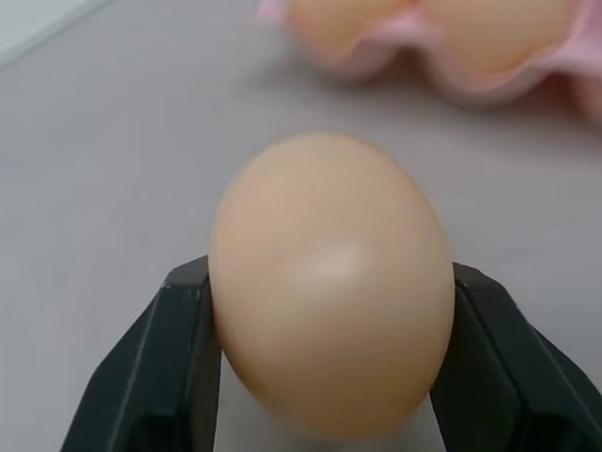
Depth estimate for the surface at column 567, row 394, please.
6.5 centimetres.
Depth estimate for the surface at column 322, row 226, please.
7.2 centimetres.
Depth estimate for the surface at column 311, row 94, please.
15.4 centimetres.
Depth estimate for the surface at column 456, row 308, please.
7.8 centimetres.
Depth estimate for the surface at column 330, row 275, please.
6.9 centimetres.
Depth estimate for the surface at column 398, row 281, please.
7.1 centimetres.
